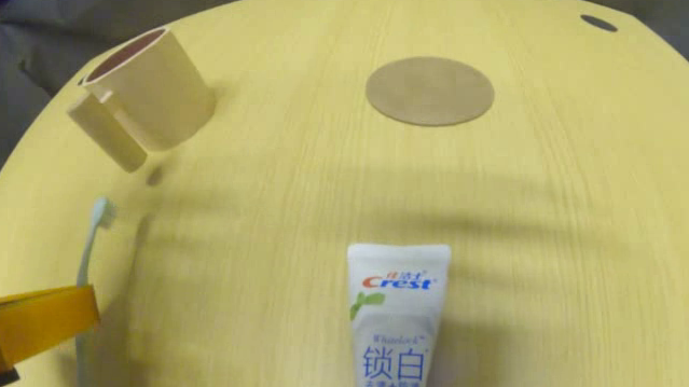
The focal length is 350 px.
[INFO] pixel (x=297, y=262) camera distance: 18.4cm
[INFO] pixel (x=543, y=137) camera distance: 21.6cm
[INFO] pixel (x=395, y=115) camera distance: 24.3cm
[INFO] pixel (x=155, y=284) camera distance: 19.4cm
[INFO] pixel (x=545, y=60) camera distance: 28.1cm
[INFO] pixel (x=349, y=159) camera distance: 22.4cm
